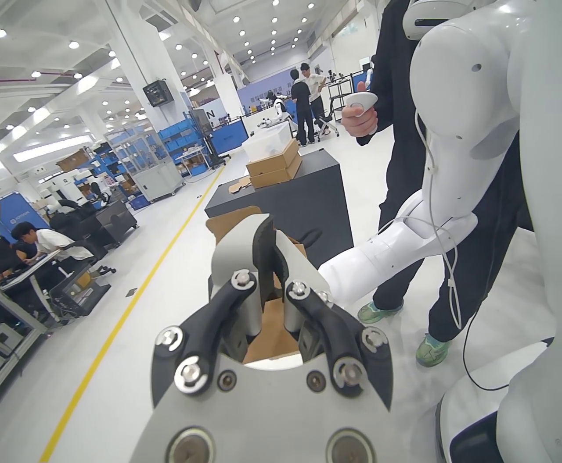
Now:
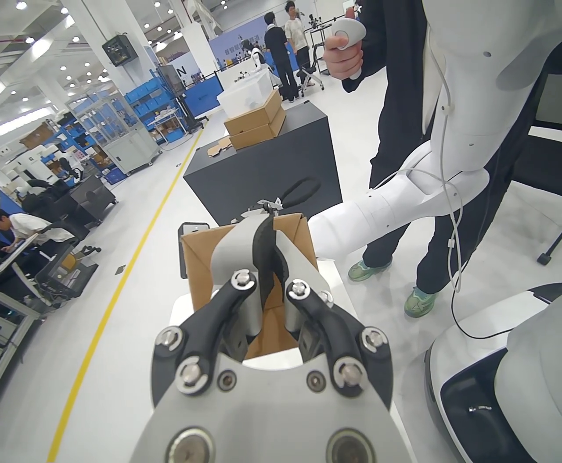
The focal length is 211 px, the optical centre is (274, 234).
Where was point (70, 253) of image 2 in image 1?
[86, 271]
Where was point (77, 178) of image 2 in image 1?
[104, 201]
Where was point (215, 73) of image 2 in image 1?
[240, 117]
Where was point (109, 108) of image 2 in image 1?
[142, 142]
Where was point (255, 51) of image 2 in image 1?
[278, 101]
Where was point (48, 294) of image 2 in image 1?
[58, 310]
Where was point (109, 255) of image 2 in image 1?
[123, 277]
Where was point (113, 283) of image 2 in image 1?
[123, 305]
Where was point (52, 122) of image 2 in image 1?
[89, 149]
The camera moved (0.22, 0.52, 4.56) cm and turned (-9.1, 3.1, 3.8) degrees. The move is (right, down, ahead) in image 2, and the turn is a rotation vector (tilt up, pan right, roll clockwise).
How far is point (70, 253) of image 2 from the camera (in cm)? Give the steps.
In image 1: (86, 271)
Lens distortion: too large to triangulate
Depth ≈ 240.3 cm
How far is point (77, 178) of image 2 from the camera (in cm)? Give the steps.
In image 1: (104, 201)
Lens distortion: too large to triangulate
Depth ≈ 357.6 cm
